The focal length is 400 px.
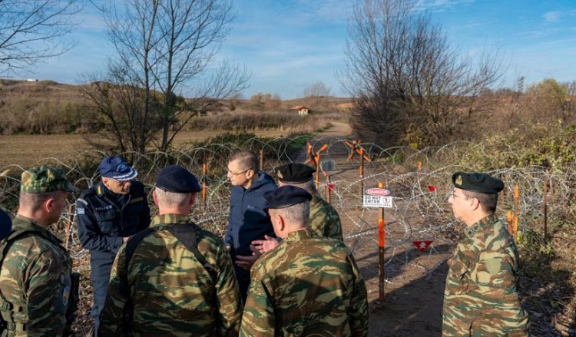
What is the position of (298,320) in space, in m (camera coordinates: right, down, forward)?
(0.05, 0.70, 1.84)

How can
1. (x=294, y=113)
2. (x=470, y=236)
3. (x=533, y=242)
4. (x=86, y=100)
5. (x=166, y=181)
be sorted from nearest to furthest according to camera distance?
(x=166, y=181), (x=470, y=236), (x=533, y=242), (x=86, y=100), (x=294, y=113)

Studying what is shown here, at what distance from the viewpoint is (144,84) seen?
11586 millimetres

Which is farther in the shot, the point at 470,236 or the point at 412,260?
the point at 412,260

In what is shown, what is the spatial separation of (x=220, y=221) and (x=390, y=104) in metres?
14.5

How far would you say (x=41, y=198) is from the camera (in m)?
2.07

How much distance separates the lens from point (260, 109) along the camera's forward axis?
174ft

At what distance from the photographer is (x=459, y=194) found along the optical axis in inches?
102

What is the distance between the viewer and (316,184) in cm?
790

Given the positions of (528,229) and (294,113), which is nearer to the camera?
(528,229)

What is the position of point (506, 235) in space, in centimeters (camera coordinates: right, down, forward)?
(132, 41, 241)

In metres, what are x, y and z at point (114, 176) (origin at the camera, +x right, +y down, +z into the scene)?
(-1.36, 0.07, 3.12)

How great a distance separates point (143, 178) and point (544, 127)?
10421 millimetres

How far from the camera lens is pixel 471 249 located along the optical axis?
2428mm

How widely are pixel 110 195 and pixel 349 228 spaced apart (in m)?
5.76

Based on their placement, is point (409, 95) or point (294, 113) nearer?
point (409, 95)

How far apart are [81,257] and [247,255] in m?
3.78

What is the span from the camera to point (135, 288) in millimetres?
1993

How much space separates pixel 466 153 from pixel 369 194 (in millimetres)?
7527

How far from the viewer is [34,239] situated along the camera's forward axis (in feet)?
6.32

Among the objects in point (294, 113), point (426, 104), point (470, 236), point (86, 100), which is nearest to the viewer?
point (470, 236)

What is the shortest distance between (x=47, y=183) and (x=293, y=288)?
1402mm

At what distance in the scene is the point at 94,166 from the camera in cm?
1134
